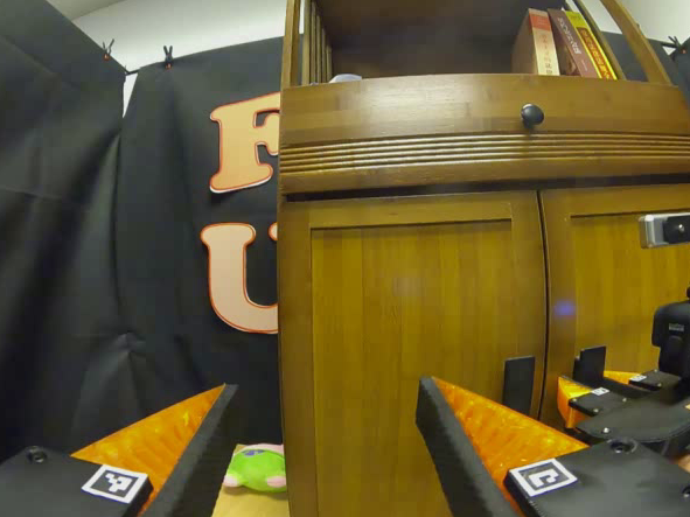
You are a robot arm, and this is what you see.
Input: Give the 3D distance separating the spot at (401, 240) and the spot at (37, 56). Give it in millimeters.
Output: Roughly 1020mm.
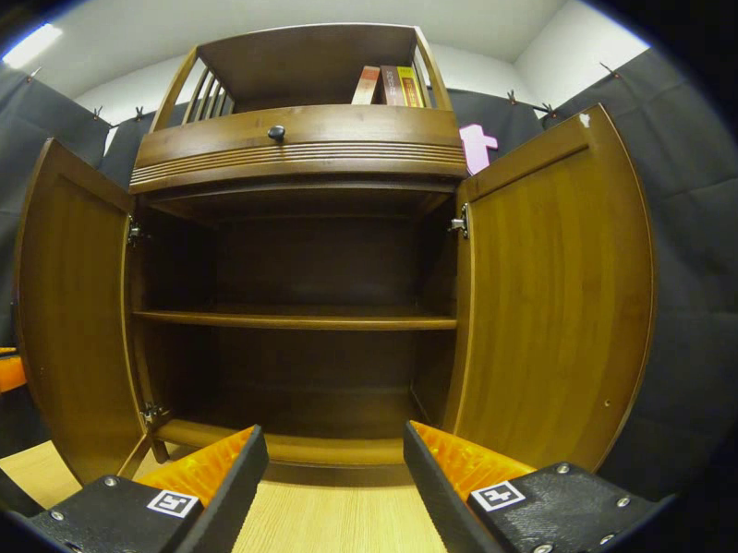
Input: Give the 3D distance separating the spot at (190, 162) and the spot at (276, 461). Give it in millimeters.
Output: Roughly 606mm.
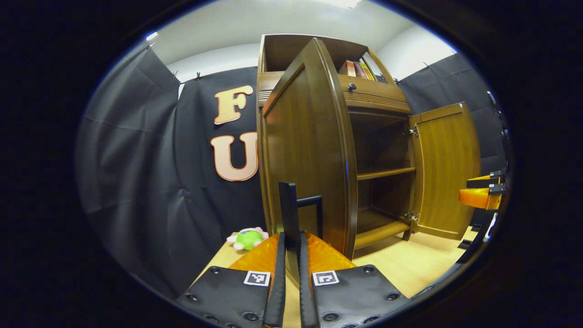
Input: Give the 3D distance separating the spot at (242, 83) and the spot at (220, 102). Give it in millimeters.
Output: Roughly 227mm.
